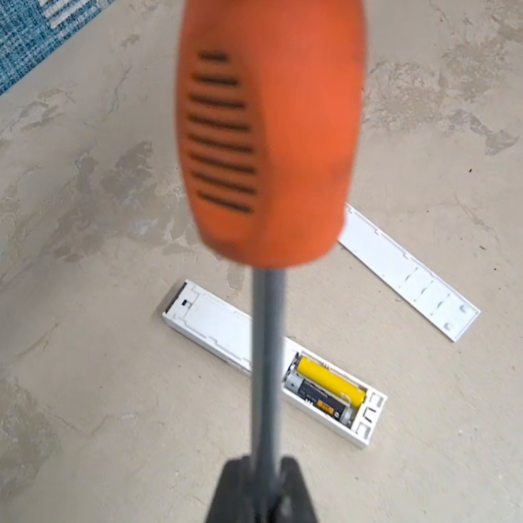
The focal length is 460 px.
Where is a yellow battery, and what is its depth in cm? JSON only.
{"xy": [309, 367], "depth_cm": 28.6}
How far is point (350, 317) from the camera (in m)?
0.323
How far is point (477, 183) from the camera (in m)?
0.371
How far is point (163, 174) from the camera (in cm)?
40.9
